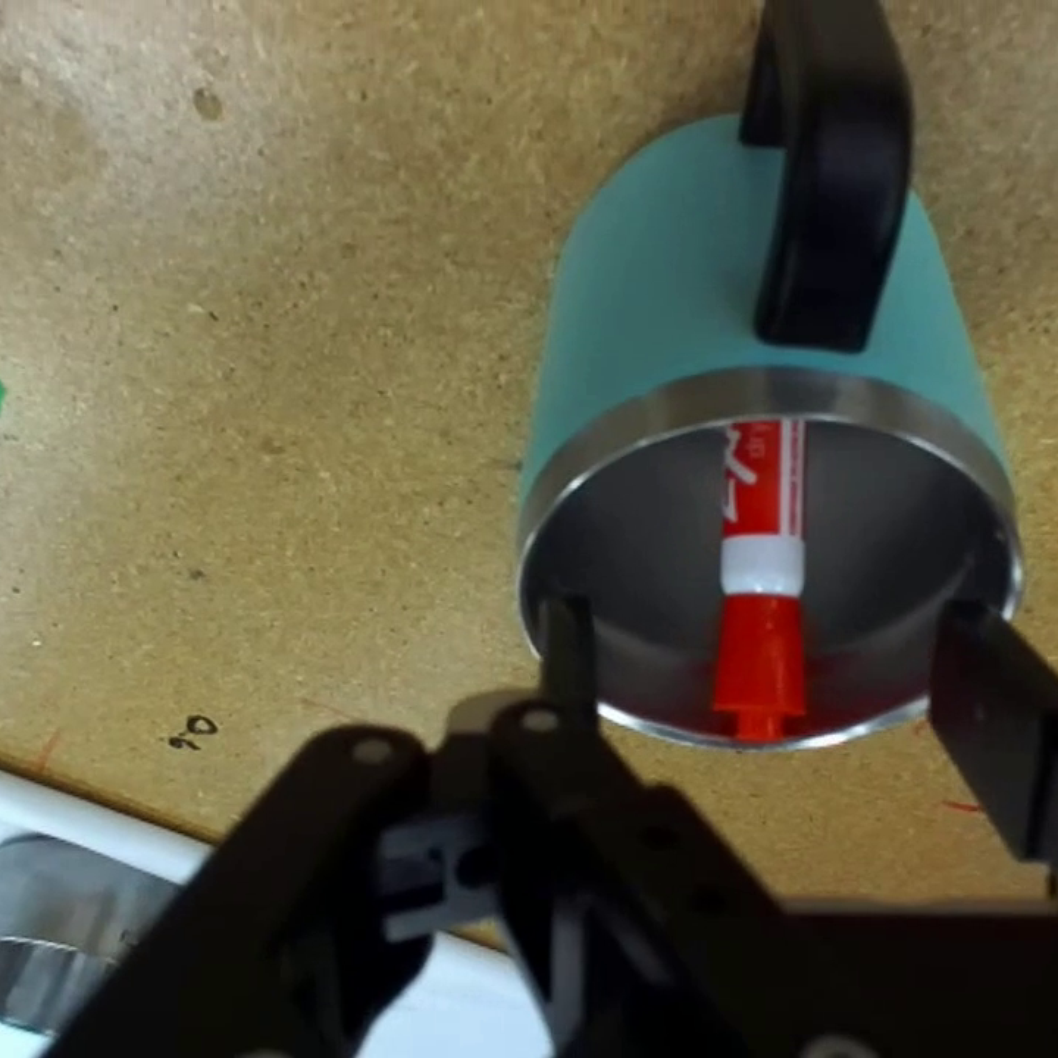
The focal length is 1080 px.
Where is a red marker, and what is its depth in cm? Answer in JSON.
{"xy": [763, 468], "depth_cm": 21.2}
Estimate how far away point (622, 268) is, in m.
0.202
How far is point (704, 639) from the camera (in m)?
0.223
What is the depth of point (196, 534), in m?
0.354
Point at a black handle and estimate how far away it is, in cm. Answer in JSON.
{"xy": [829, 90], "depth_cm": 14.9}
